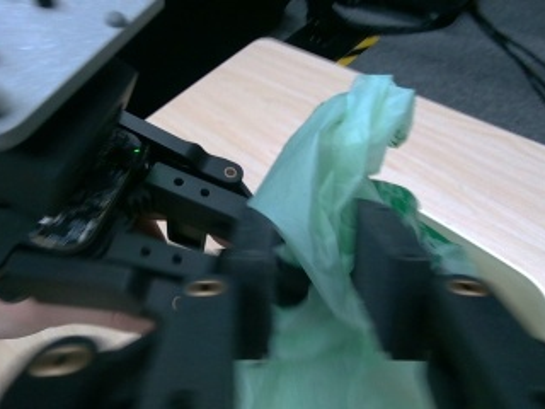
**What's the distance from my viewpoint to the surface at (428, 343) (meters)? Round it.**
0.09 meters

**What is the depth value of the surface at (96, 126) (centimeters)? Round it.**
9 centimeters

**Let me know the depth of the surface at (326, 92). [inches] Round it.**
20 inches

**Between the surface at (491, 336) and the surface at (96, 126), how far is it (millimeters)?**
99 millimeters

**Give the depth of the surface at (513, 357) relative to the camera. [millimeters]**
65 millimeters

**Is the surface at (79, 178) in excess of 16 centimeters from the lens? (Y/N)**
N

